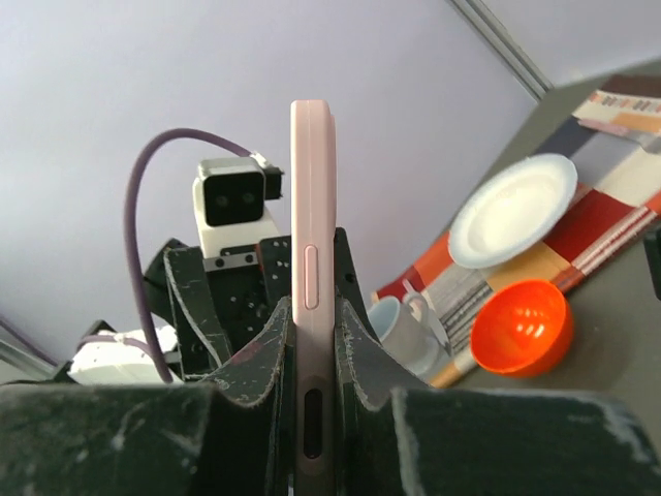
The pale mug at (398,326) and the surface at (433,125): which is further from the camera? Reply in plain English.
When the pale mug at (398,326) and the surface at (433,125) are compared by camera distance, the farther is the surface at (433,125).

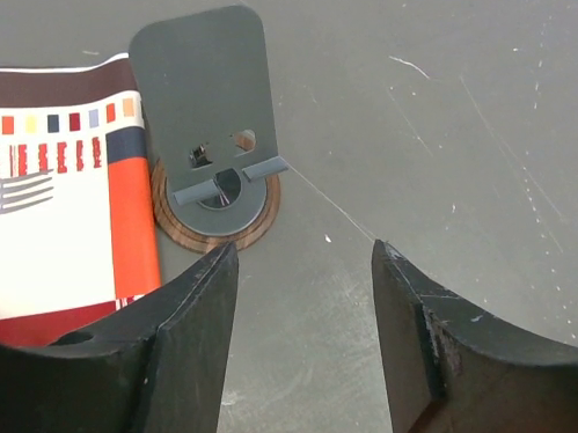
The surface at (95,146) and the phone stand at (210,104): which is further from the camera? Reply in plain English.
When the surface at (95,146) and the phone stand at (210,104) are compared by camera distance, the farther is the surface at (95,146).

